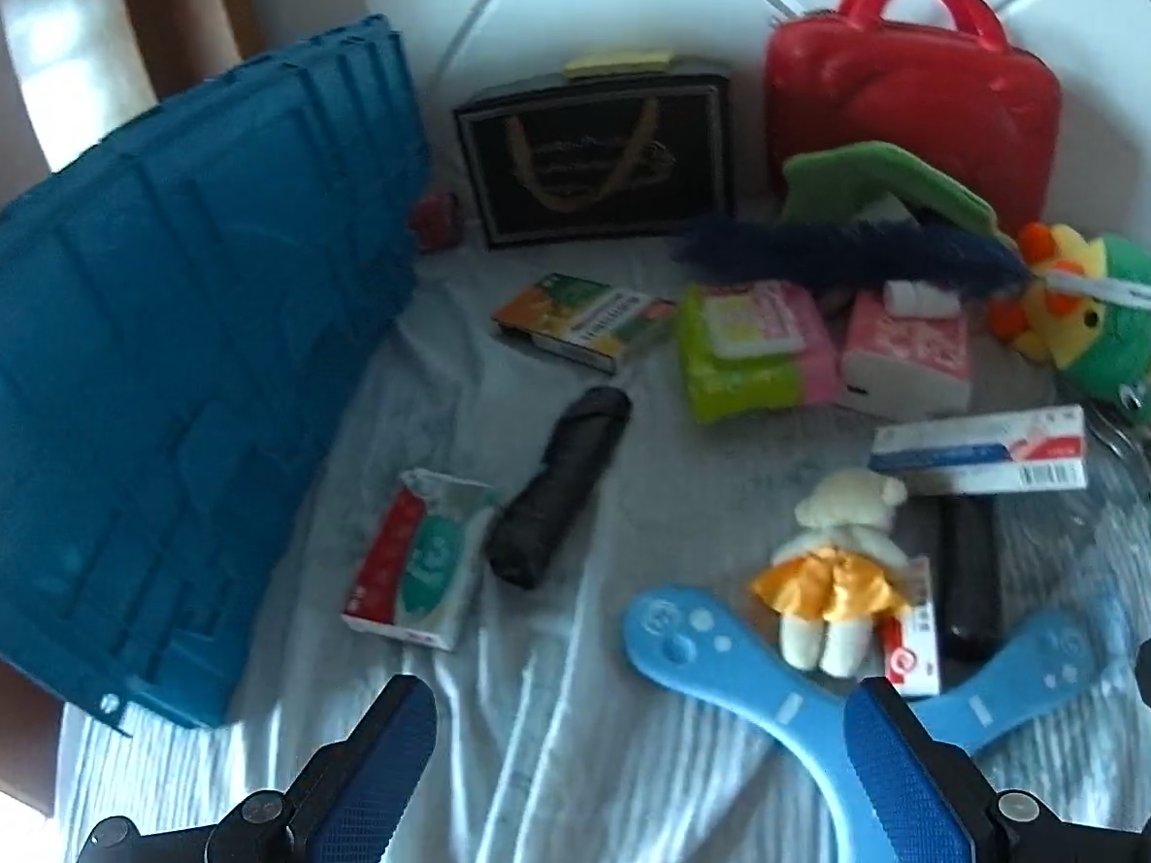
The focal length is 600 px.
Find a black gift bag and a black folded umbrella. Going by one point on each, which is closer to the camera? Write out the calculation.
Black gift bag: pixel (596, 157), depth ≈ 51.2 cm
Black folded umbrella: pixel (562, 487), depth ≈ 34.6 cm
Comparison: 34.6 < 51.2
Closer to the camera: black folded umbrella
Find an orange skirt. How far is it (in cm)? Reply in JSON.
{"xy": [834, 575], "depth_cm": 28.3}
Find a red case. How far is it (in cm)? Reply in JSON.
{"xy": [911, 89], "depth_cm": 38.6}
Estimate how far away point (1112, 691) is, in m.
0.245
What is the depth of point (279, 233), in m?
0.283
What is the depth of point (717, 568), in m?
0.329
